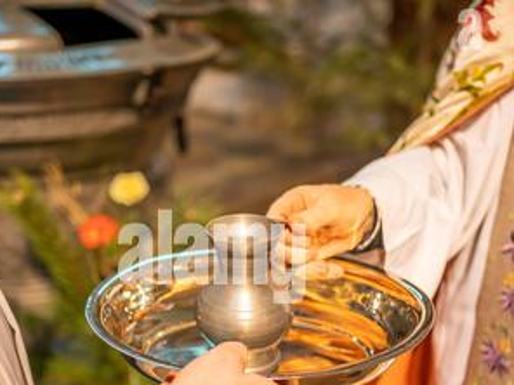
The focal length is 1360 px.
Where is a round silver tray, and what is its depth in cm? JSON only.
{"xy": [315, 339], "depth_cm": 125.7}
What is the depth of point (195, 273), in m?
1.302
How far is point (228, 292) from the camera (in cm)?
114.3
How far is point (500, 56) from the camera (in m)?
1.335
